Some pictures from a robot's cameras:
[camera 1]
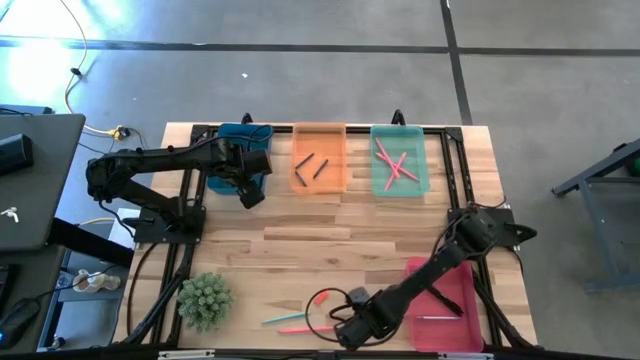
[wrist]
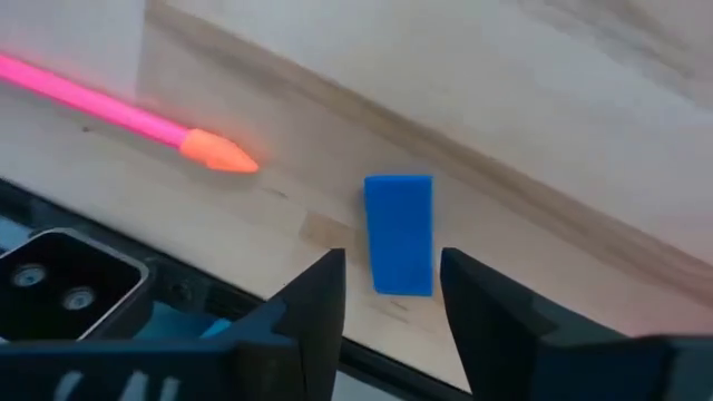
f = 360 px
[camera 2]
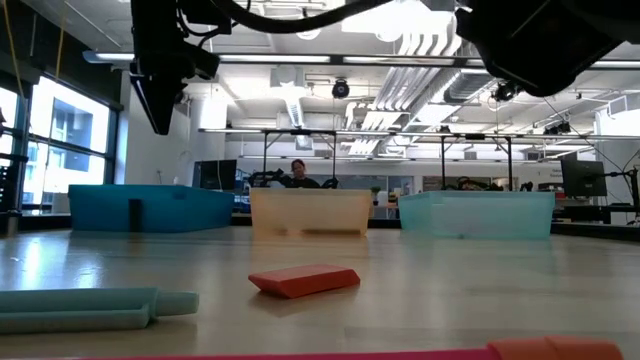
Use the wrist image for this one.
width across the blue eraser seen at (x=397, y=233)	22 mm.
